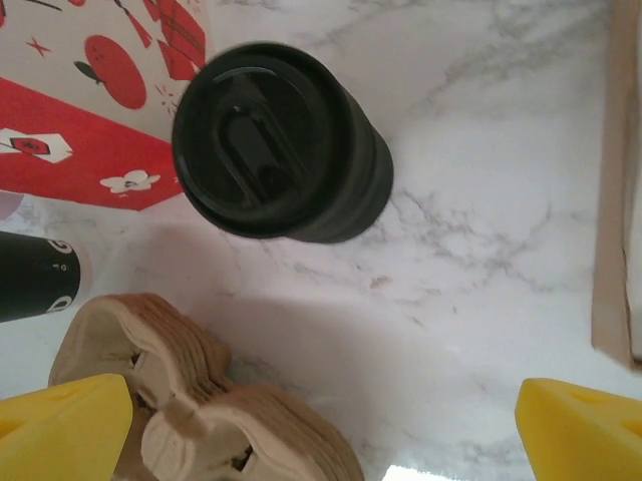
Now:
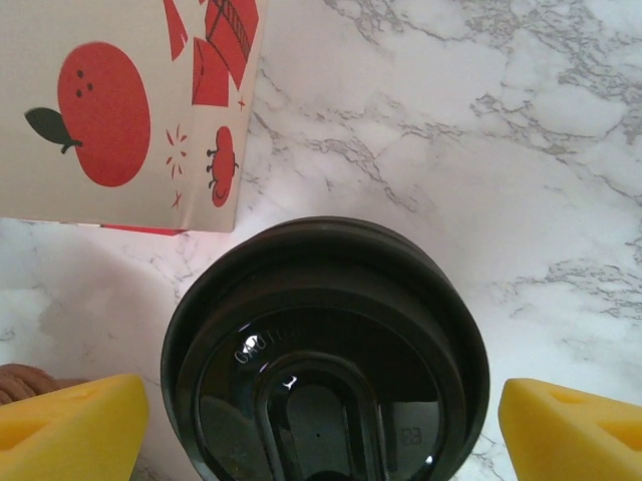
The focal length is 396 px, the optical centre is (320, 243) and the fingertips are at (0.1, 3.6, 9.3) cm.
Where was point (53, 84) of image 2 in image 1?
[83, 51]
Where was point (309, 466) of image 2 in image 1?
[253, 163]
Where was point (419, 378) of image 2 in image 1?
[284, 86]
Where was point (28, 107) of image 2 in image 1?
[74, 60]
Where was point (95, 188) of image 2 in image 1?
[120, 107]
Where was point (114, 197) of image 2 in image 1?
[133, 114]
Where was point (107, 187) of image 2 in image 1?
[127, 108]
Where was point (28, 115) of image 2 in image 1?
[75, 63]
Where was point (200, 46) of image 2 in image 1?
[164, 46]
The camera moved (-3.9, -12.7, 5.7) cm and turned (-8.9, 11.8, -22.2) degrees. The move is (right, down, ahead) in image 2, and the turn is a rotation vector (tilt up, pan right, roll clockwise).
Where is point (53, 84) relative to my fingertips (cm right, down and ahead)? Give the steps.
In image 1: (83, 51)
Lens distortion: small
Corrected for the turn = (83, 51) rotated by (8.9, -11.8, 22.2) degrees = (54, -188)
Disparity in y = -188 − 84 = -272 px
Pixels from centre = -188 − 243 = -431 px
Depth = (focal length × move down − pixels from centre × move ahead) ÷ disparity = (396 × (-12.7) − (-431) × 5.7) ÷ (-272) = (-5029.2 − (-2456.7)) ÷ (-272) = -2572.5 ÷ (-272) = 9.5 cm
Right of the camera ≈ -6.5 cm
Down from the camera ≈ -3.9 cm
From the fingertips = (right, down, depth) − fingertips = (-6.5, -3.9, 9.5) − (0.1, 3.6, 9.3) = (-6.6, -7.5, 0.2) cm
Would the fingertips close on that exact spot? no
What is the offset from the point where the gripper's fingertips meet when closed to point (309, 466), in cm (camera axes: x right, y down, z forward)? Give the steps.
In image 1: (253, 163)
Lens distortion: small
Corrected for the turn = (253, 163) rotated by (8.9, -11.8, 22.2) degrees = (214, 53)
Disparity in y = 53 − 466 = -413 px
Pixels from centre = 53 − 243 = -190 px
Depth = (focal length × move down − pixels from centre × move ahead) ÷ disparity = (396 × (-12.7) − (-190) × 5.7) ÷ (-413) = (-5029.2 − (-1083)) ÷ (-413) = -3946.2 ÷ (-413) = 9.6 cm
Right of the camera = (x − centre x) × depth ÷ focal length = (309 − 320) × 9.6 ÷ 396 = -0.3 cm
Down from the camera = (y − centre y) × depth ÷ focal length = (466 − 243) × 9.6 ÷ 396 = 5.4 cm
From the fingertips = (right, down, depth) − fingertips = (-0.3, 5.4, 9.6) − (0.1, 3.6, 9.3) = (-0.4, 1.8, 0.3) cm
Would the fingertips close on that exact spot? maybe
